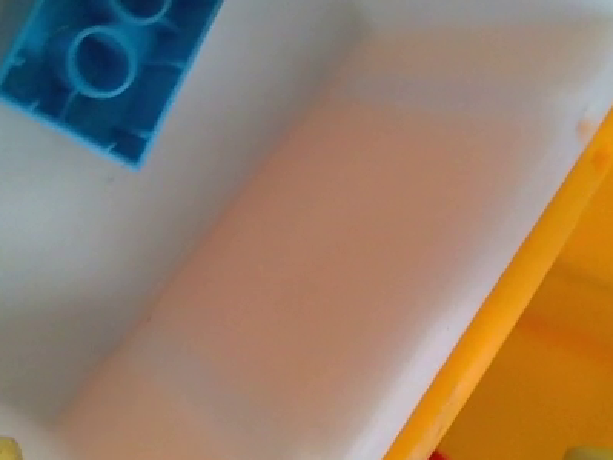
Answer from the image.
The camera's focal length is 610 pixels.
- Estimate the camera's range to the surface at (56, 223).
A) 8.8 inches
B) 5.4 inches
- B
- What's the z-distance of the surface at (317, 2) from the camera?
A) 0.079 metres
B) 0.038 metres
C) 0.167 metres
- C
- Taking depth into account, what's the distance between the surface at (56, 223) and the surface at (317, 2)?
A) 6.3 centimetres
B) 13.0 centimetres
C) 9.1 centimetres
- C
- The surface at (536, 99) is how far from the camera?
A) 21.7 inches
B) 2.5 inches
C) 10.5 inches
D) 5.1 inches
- D
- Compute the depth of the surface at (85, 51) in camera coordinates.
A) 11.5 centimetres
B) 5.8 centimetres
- A
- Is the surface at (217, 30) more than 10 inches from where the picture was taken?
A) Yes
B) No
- B
